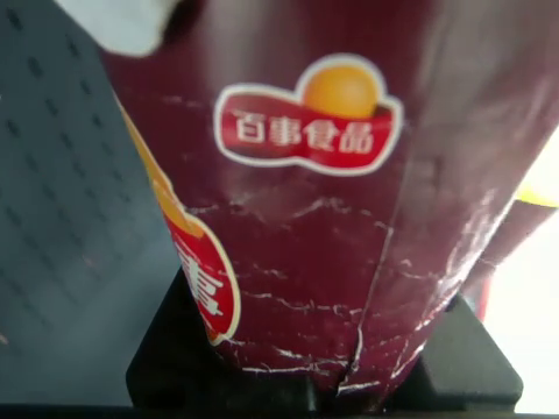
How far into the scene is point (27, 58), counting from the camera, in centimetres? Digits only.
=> 20.4
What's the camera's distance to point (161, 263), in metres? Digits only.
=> 0.339
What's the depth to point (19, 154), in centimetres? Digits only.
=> 22.0
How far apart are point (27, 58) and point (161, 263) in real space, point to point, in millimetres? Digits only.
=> 191
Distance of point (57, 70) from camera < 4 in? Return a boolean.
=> false
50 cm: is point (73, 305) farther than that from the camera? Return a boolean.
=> false
